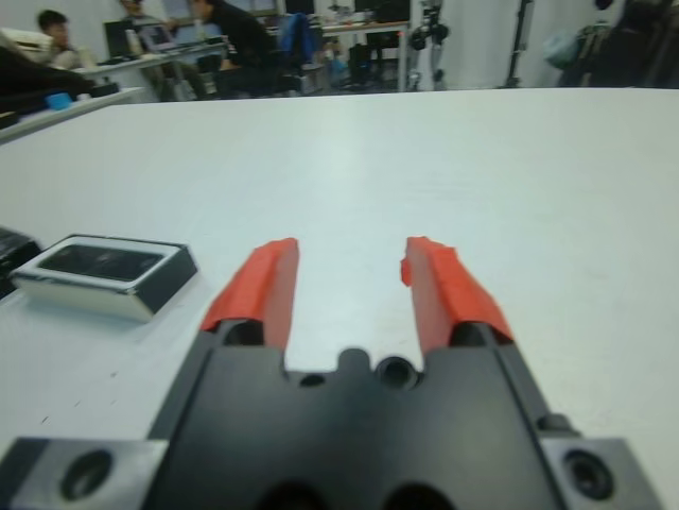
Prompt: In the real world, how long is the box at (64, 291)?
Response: Roughly 4.3 inches.

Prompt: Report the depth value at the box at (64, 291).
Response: Estimated at 7.3 inches.

